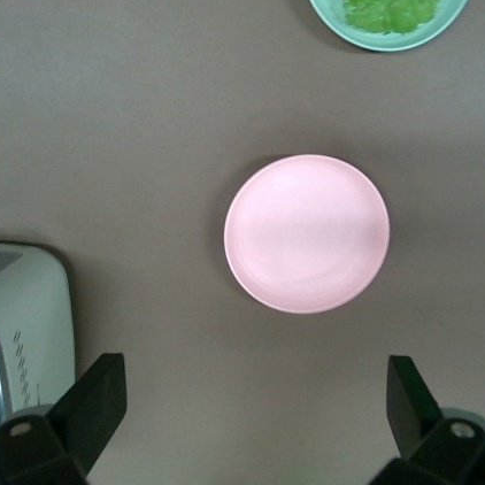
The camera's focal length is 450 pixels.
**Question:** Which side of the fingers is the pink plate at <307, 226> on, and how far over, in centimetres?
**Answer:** right: 3.9 cm

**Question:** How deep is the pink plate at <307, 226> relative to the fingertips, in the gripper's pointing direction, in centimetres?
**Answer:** 39.3 cm

